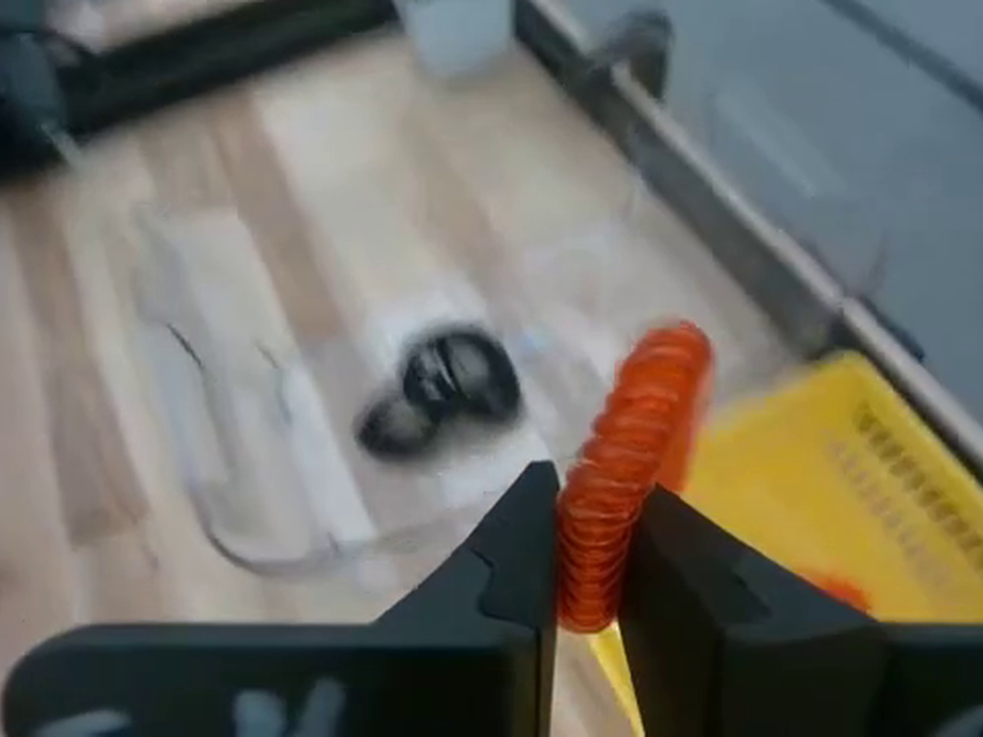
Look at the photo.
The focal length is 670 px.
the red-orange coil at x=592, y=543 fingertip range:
2.4 cm
